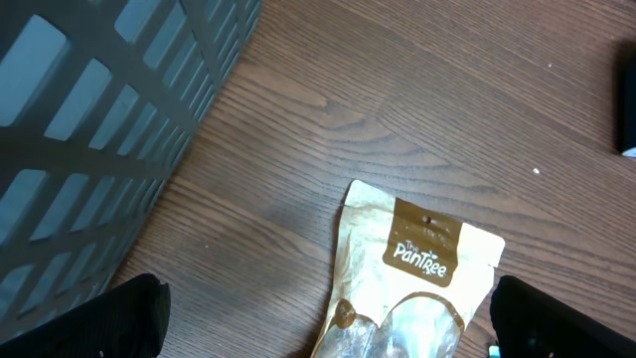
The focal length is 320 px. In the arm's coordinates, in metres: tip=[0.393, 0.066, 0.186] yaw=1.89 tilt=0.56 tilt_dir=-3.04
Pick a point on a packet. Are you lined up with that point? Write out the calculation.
Packet: pixel (418, 259)
Spot straight below the gripper: (289, 236)
Gap right in the image ≈ 0.110 m
Gap up in the image ≈ -0.017 m
Image right, in the arm's axes = (cos(yaw), sin(yaw)) = (cos(1.89), sin(1.89)) = (-0.314, 0.949)
Image up, in the arm's axes = (-sin(yaw), cos(yaw)) = (-0.949, -0.314)
Move = gap right * image right + gap up * image up = 0.110 * (-0.314, 0.949) + (-0.017) * (-0.949, -0.314) = (-0.018, 0.110) m
New position = tip + move = (0.393, 0.066) + (-0.018, 0.110) = (0.375, 0.176) m
Length of the move = sqrt((-0.018)^2 + 0.110^2) = 0.111 m
Lined up (within 0.02 m)? 0.111 >= 0.02, so no
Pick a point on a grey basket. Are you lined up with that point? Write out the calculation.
Grey basket: pixel (115, 65)
Spot straight below the gripper: (289, 236)
Gap right in the image ≈ -0.069 m
Gap up in the image ≈ 0.074 m
Image right, in the arm's axes = (cos(yaw), sin(yaw)) = (cos(1.89), sin(1.89)) = (-0.314, 0.949)
Image up, in the arm's axes = (-sin(yaw), cos(yaw)) = (-0.949, -0.314)
Move = gap right * image right + gap up * image up = -0.069 * (-0.314, 0.949) + 0.074 * (-0.949, -0.314) = (-0.049, -0.089) m
New position = tip + move = (0.393, 0.066) + (-0.049, -0.089) = (0.344, -0.023) m
Length of the move = sqrt((-0.049)^2 + (-0.089)^2) = 0.102 m
Lined up (within 0.02 m)? 0.102 >= 0.02, so no
